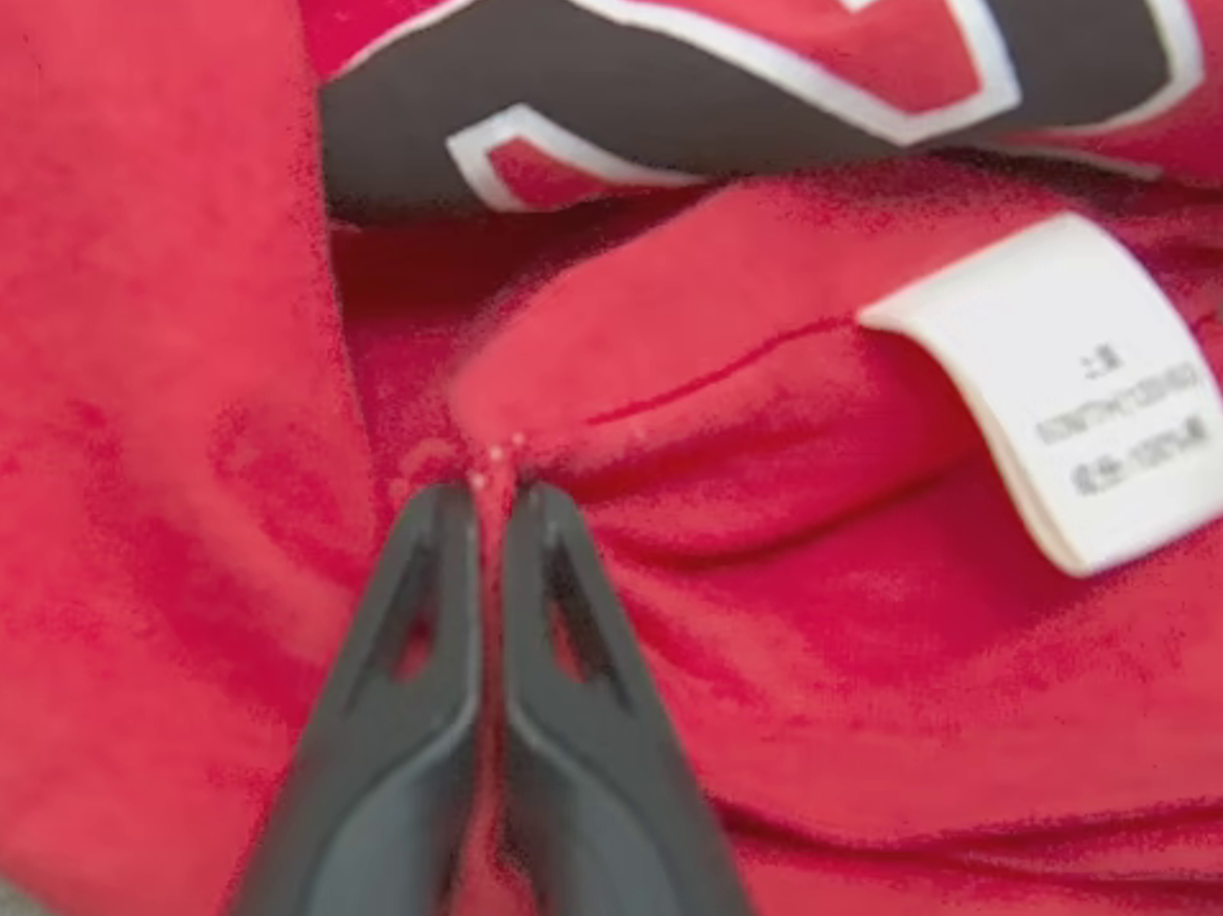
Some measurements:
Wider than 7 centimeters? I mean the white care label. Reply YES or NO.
NO.
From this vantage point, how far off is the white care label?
10.7 centimeters.
